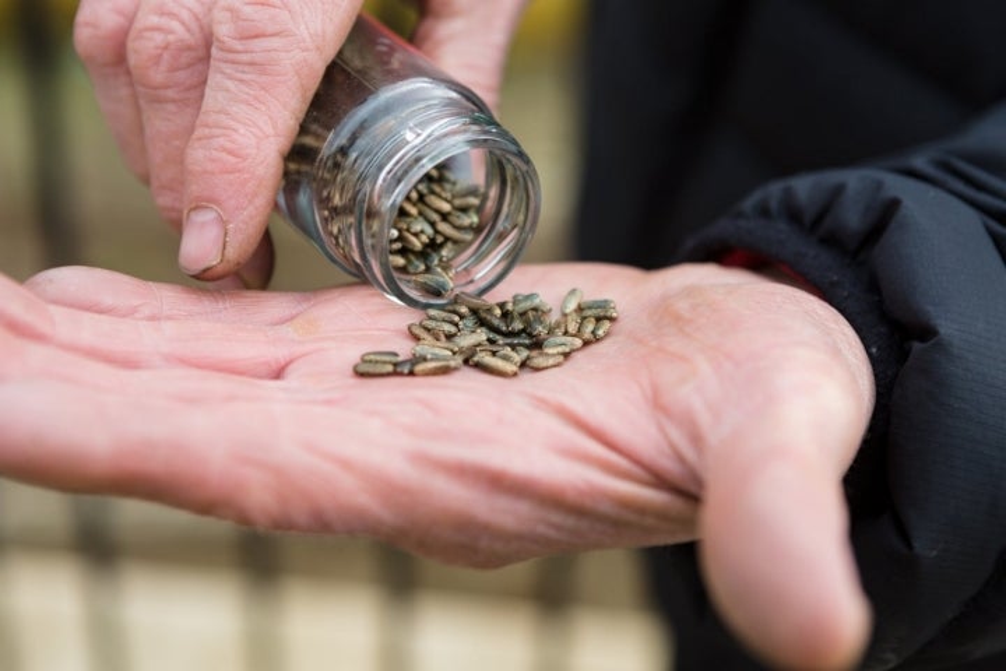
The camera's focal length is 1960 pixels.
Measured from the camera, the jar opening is 0.458m away.
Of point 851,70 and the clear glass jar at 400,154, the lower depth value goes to the clear glass jar at 400,154.
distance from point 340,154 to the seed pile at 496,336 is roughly 0.053m
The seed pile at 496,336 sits 0.431m from the camera.
